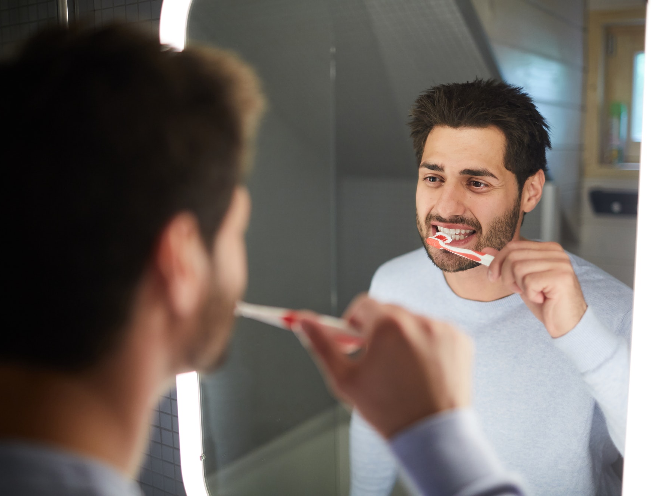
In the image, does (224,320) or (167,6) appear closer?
(224,320)

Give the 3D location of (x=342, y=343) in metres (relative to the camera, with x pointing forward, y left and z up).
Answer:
(0.72, -0.01, -0.12)

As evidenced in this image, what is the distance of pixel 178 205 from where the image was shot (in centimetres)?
56

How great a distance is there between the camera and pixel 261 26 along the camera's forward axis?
3.96 feet

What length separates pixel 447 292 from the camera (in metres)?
0.97

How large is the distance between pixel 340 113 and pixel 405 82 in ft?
0.63

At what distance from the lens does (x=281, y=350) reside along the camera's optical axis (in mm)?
1307

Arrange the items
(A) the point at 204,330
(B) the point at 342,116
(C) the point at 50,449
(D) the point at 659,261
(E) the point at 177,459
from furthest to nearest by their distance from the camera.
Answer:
(E) the point at 177,459 → (B) the point at 342,116 → (D) the point at 659,261 → (A) the point at 204,330 → (C) the point at 50,449

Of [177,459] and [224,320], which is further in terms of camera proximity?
[177,459]

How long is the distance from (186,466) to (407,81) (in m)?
1.06

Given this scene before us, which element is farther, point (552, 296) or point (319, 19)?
point (319, 19)

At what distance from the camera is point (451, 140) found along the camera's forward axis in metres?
0.92

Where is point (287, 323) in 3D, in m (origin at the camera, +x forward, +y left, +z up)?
(0.80, 0.06, -0.10)

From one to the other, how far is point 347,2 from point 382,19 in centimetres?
11

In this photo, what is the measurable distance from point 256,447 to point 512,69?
1009 millimetres

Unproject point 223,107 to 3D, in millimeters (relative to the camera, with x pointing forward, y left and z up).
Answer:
(592, 110, 144)

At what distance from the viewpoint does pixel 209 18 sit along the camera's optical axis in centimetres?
124

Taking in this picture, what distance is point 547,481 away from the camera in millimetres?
930

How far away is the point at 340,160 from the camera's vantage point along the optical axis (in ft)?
3.78

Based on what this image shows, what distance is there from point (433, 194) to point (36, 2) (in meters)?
1.17

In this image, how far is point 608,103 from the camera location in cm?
81

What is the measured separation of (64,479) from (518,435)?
0.71 metres

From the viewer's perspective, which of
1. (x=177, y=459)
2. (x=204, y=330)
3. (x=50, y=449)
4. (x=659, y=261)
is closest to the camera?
(x=50, y=449)
